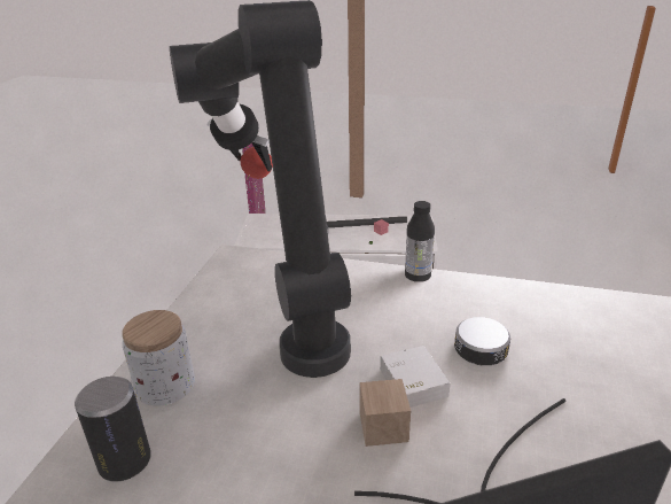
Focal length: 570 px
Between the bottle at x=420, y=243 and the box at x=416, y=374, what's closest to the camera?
The box
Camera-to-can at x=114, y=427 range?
676 mm
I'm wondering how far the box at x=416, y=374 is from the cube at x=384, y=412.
117 mm
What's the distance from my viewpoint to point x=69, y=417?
1997 mm
